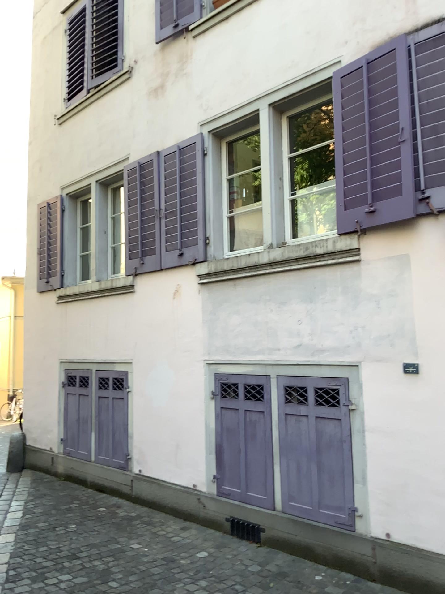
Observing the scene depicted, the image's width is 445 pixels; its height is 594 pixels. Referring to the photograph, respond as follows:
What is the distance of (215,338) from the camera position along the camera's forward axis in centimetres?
484

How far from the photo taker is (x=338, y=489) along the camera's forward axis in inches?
152

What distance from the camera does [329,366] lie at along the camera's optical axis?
3973 millimetres

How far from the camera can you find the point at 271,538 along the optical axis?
167 inches

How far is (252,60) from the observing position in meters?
4.72

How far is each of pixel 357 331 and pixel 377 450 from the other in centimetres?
89

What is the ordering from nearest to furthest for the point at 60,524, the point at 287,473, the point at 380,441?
1. the point at 380,441
2. the point at 287,473
3. the point at 60,524

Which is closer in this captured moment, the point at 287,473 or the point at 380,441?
the point at 380,441

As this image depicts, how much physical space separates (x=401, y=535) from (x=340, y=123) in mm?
3123

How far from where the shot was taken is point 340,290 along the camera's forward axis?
3.95 m

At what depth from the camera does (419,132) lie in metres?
3.50

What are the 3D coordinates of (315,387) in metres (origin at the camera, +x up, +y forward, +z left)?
(-0.76, 4.07, -0.76)

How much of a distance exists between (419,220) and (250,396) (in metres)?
2.13

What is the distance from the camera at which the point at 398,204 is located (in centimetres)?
354

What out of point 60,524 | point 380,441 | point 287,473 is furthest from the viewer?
point 60,524

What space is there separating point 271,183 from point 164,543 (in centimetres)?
332

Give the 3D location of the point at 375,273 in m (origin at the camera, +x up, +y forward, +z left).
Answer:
(0.16, 3.75, -1.16)

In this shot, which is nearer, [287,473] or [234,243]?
[287,473]

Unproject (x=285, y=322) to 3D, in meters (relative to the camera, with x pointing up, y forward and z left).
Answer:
(-0.24, 4.29, -0.54)

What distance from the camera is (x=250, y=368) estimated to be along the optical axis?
14.9 ft

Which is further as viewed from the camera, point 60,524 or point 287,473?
point 60,524

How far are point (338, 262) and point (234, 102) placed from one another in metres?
2.03

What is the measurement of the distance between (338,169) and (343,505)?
265 centimetres
